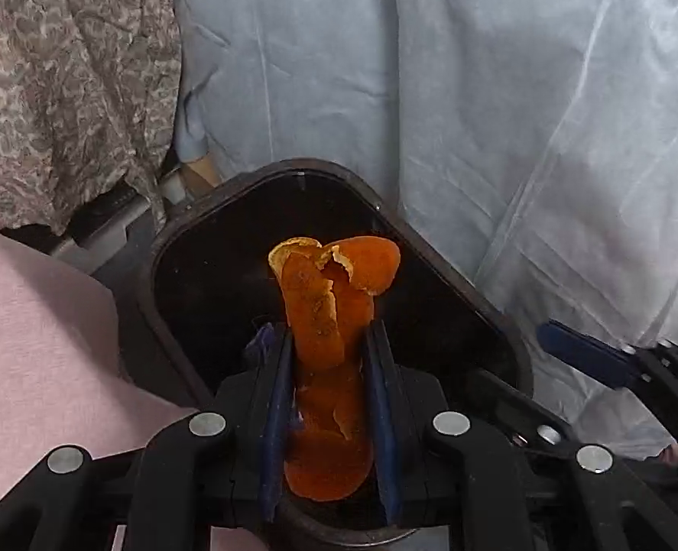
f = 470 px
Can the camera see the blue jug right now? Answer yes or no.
no

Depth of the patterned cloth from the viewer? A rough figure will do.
434mm

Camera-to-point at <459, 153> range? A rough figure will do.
352mm

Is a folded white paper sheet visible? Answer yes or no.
no

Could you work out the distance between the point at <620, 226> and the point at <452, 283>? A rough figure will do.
133mm

